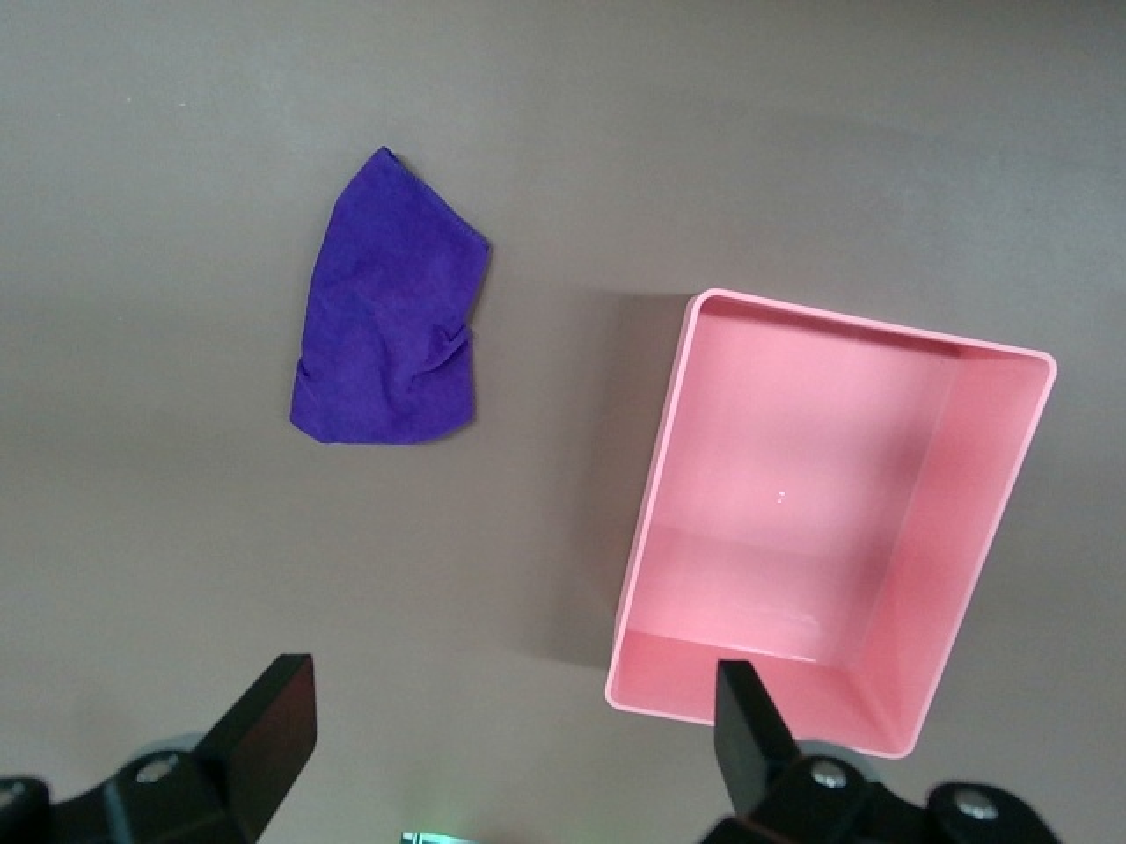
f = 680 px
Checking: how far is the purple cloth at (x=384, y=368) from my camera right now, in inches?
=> Around 21.6 inches
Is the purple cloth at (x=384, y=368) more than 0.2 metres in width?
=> No
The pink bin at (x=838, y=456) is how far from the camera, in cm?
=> Around 55.9 centimetres
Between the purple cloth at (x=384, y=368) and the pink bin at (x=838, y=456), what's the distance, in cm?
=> Around 37.7 centimetres
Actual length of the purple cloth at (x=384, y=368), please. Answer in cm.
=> Around 21.9 centimetres
